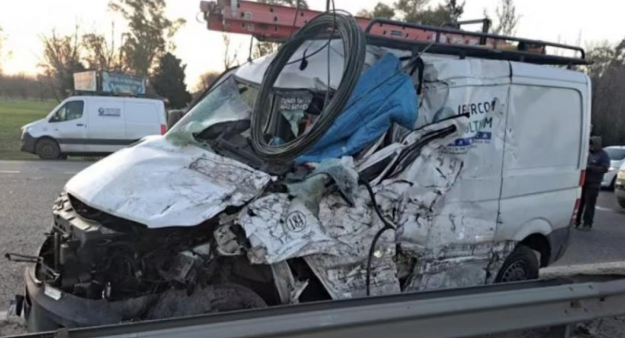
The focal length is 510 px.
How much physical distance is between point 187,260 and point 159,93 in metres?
37.3

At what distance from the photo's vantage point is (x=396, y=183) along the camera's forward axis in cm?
350

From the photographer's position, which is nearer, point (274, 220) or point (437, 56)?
point (274, 220)

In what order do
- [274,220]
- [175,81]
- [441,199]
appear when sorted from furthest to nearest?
1. [175,81]
2. [441,199]
3. [274,220]

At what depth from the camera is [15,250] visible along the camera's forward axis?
19.5 feet

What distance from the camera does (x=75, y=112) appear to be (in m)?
16.1

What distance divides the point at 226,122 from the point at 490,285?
7.56 ft

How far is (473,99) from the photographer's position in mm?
3932

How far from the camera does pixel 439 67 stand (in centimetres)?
394

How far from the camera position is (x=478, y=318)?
2791 mm

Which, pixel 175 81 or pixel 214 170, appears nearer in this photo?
pixel 214 170

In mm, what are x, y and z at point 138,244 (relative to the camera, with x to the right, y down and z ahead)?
(-992, 428, 2934)

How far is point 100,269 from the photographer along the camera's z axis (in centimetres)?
288

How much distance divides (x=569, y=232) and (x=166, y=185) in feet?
12.5

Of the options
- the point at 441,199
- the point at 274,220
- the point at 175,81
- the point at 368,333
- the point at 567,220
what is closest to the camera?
the point at 368,333

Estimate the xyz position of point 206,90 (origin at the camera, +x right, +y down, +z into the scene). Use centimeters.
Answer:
(-100, -75, 489)

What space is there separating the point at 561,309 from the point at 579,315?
0.42ft

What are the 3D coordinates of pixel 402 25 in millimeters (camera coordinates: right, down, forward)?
(724, -1152, 4137)

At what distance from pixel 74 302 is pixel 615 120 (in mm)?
35707

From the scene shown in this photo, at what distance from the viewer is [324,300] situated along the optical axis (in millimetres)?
3076

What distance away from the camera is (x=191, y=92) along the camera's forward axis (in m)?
43.1

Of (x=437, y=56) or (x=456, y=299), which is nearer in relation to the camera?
(x=456, y=299)

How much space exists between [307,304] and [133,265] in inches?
40.4
